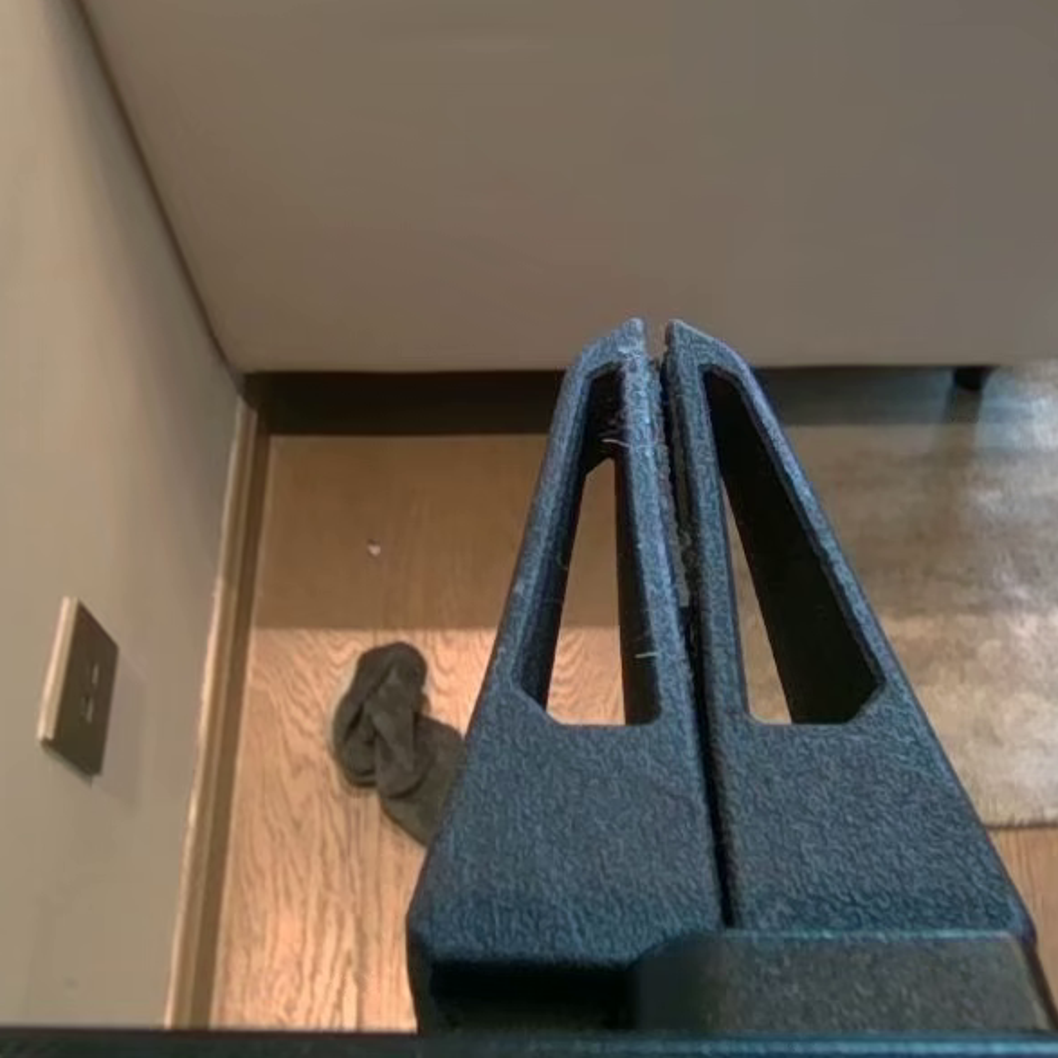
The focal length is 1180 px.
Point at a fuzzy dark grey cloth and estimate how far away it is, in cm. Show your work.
Position in the image: (397, 748)
Edges: (343, 773), (443, 723)
Span in pixels = √((443 − 343)² + (773 − 723)²) = 112 px
Real span ≈ 9.8 cm
Depth = focal length × real span / span in pixels = 1180 × 9.8 / 112 = 103.2 cm
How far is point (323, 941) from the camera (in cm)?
97.8
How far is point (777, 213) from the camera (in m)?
0.897
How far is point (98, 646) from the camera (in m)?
0.733
